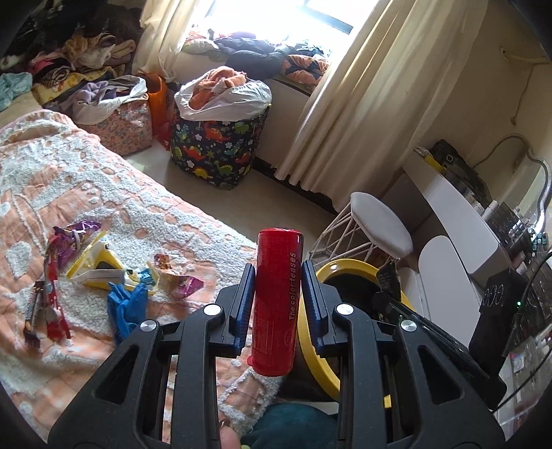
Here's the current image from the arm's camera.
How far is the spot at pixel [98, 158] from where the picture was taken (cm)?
Close to 27.0 cm.

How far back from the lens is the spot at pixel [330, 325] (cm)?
It's roughly 7.5 cm from the lens.

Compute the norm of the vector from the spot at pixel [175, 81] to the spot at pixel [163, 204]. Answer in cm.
Around 148.6 cm, point to point.

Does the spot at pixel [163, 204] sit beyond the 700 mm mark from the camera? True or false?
false

